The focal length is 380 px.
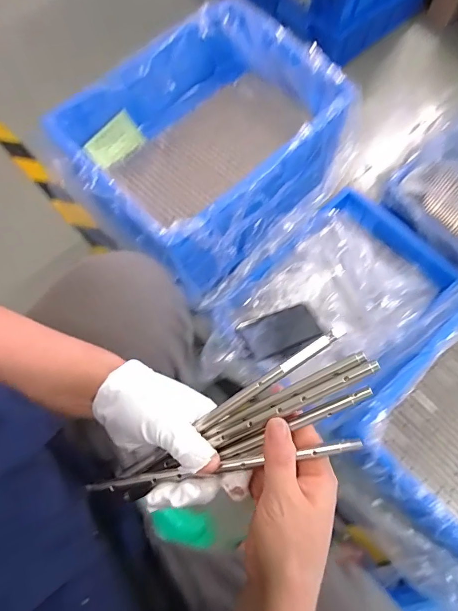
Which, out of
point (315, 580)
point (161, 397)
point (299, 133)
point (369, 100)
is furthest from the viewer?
point (369, 100)

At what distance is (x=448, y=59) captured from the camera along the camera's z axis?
111.7cm

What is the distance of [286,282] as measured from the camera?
770 mm

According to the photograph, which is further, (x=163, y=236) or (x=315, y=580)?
(x=163, y=236)

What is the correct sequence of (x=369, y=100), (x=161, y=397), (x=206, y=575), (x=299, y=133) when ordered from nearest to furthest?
(x=161, y=397) < (x=206, y=575) < (x=299, y=133) < (x=369, y=100)

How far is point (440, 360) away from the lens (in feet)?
1.926

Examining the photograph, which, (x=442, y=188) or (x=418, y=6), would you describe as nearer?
(x=442, y=188)

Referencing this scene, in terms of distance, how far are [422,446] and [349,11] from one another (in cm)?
97.8

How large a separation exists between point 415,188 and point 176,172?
1.606 ft

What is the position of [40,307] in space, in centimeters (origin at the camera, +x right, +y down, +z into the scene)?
(-18.8, 0.4, 40.4)

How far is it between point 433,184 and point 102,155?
0.653 m

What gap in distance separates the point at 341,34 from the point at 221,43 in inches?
17.19

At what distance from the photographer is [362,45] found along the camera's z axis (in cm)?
107.6

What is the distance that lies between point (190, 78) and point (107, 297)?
1.689 feet

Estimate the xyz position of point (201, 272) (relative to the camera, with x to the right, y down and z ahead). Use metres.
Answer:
(-0.040, -0.051, 0.608)

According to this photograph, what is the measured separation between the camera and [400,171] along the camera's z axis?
802mm

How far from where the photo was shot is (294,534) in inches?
8.87

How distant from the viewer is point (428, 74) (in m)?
1.087

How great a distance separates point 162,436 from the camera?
0.873 feet

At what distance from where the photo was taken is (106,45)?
1511 millimetres

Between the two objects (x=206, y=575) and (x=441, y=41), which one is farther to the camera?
(x=441, y=41)

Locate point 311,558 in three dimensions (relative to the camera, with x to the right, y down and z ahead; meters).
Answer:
(0.052, 0.157, 0.227)

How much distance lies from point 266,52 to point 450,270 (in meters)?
0.528
